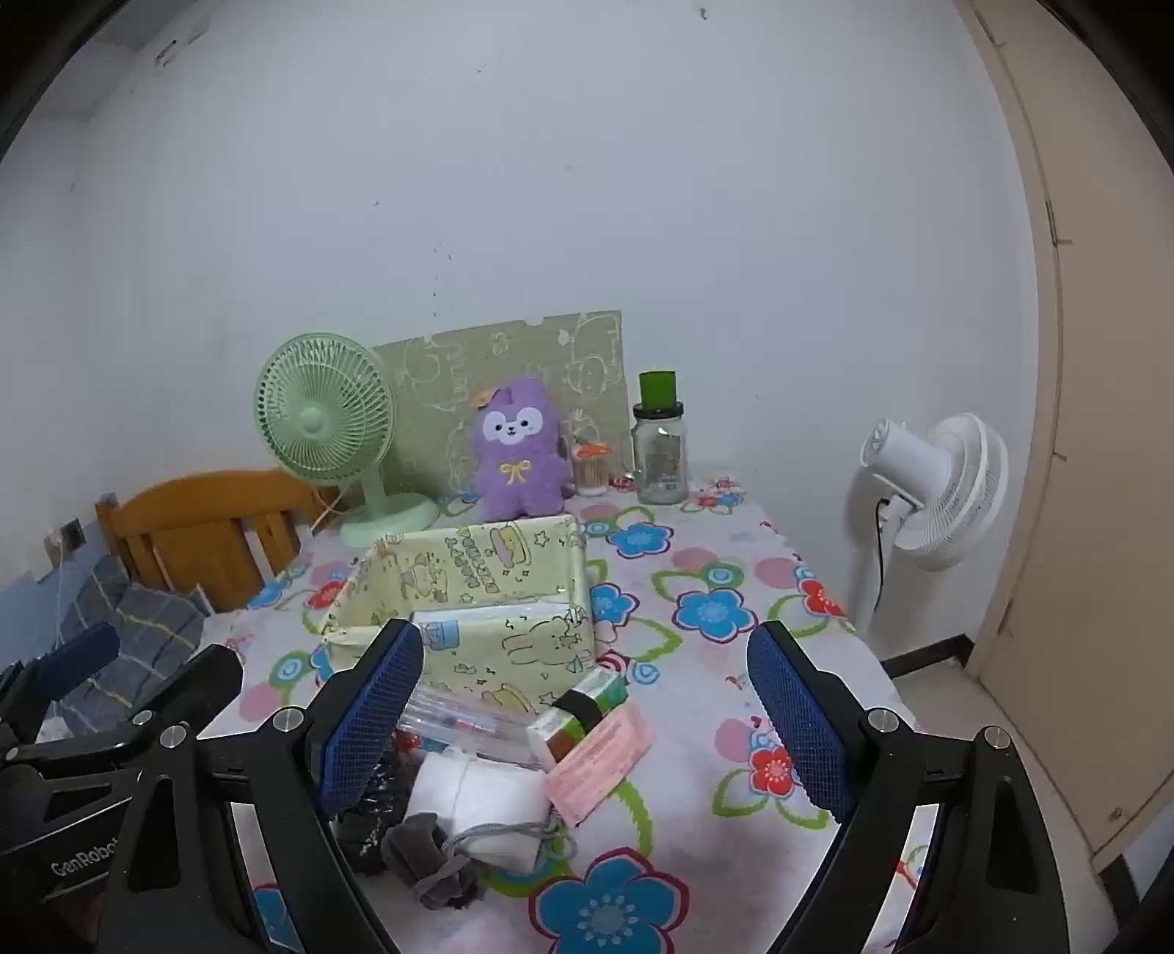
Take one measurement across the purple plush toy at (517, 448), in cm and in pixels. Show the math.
True size ≈ 12.6 cm
Edge pixels: (474, 453), (557, 444)
Size in the image = √((557 - 474)² + (453 - 444)²) = 83 px
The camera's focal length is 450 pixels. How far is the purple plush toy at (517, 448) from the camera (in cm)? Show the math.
Distance from the camera = focal length · true size / size in the image = 450 · 12.6 / 83 = 68.3 cm
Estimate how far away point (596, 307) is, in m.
0.676
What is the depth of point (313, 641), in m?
0.415
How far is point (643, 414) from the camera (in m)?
0.609
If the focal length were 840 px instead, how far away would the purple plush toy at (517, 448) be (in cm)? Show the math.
Distance from the camera = focal length · true size / size in the image = 840 · 12.6 / 83 = 127.5 cm
